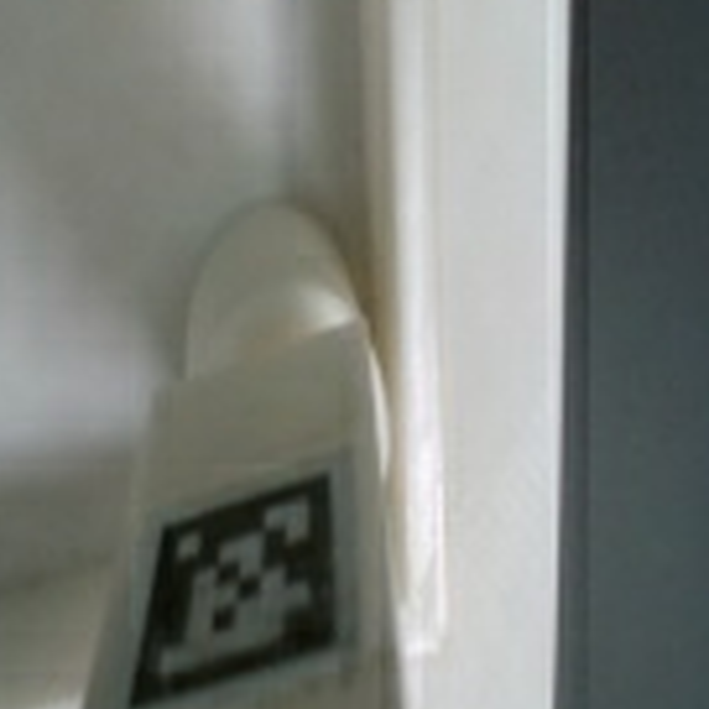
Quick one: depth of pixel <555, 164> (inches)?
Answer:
5 inches
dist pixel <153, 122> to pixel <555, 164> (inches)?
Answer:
3 inches
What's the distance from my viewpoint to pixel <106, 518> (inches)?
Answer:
6 inches
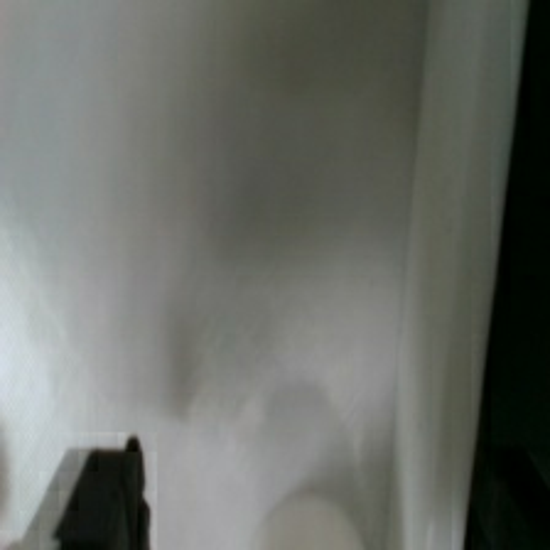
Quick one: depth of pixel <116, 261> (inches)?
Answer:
4 inches
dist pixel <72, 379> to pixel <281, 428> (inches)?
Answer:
2 inches
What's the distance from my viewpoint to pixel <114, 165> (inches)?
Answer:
4 inches
